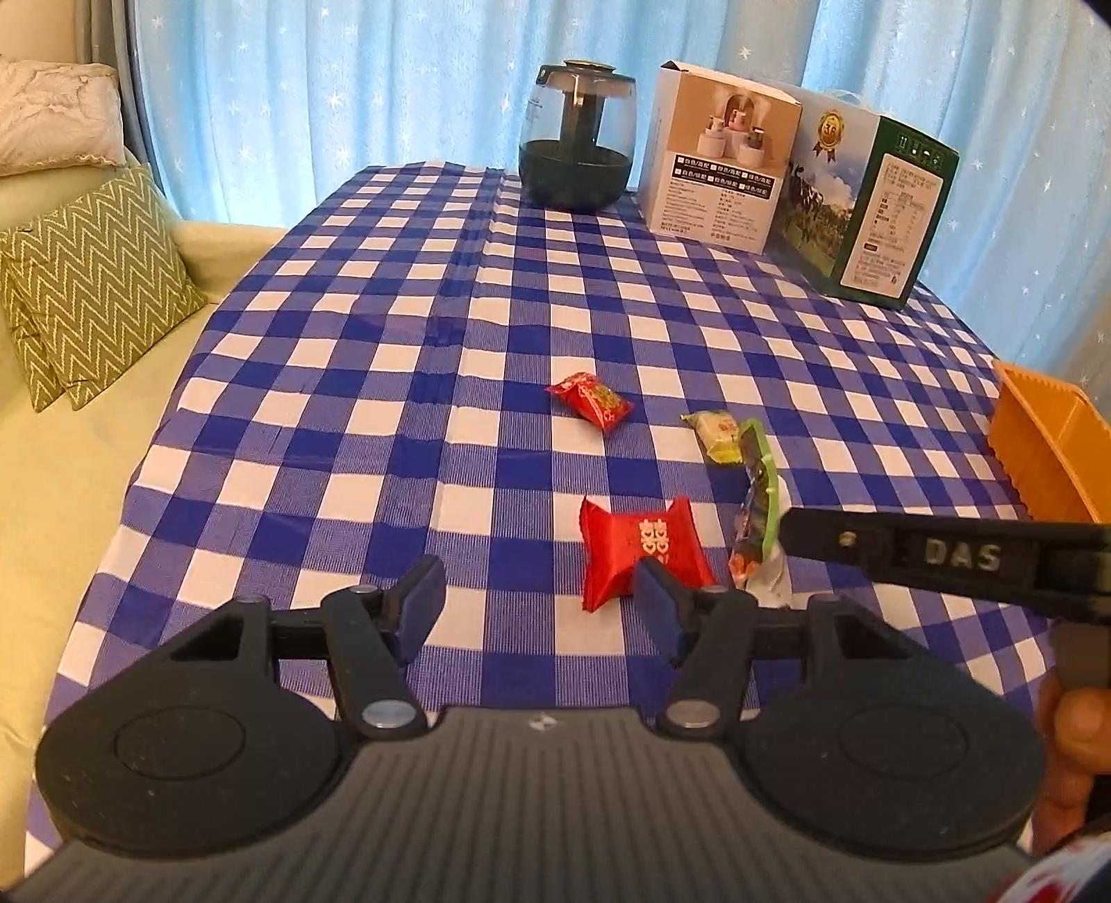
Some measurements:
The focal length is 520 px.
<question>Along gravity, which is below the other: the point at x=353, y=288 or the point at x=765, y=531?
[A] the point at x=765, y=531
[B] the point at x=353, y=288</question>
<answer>B</answer>
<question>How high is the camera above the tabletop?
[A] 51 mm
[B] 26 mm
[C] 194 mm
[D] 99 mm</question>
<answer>C</answer>
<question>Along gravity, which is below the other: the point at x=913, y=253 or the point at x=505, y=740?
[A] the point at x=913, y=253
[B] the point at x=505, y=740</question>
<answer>A</answer>
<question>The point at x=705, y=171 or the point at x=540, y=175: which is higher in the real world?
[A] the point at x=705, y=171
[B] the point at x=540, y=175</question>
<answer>A</answer>
